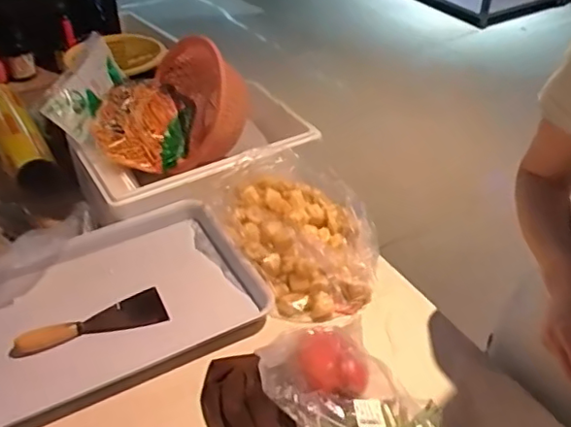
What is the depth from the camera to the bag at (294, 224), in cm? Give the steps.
Opposite edges: (251, 150), (355, 313)
Actual size across the line of sight ~ 30.6 cm
Size in pixels = sqrt((355 - 251)**2 + (313 - 150)**2) = 193 px
Focal length ~ 600 px
Distance from the camera = focal length * actual size / size in pixels = 600 * 30.6 / 193 = 95.1 cm
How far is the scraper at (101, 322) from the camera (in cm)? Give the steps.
Opposite edges: (13, 342), (164, 304)
Actual size across the line of sight ~ 22.0 cm
Size in pixels = sqrt((164 - 13)**2 + (342 - 304)**2) = 156 px
Distance from the camera = focal length * actual size / size in pixels = 600 * 22.0 / 156 = 84.6 cm
